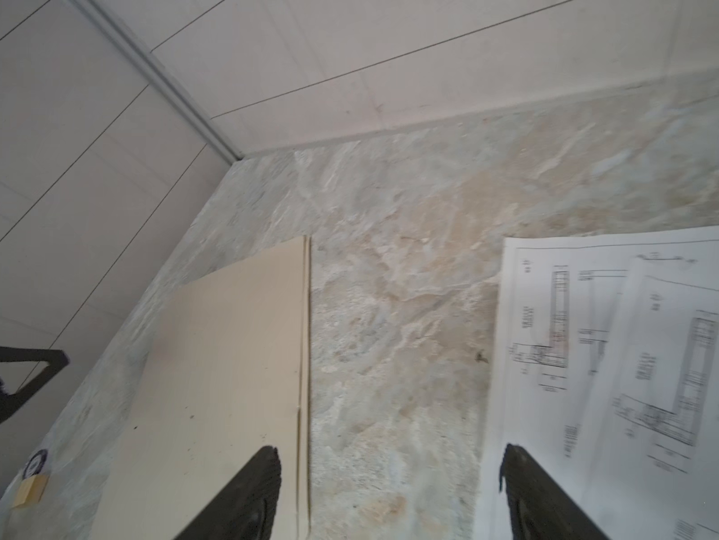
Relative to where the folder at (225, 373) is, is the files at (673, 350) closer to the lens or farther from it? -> closer
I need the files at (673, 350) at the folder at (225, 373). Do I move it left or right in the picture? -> left
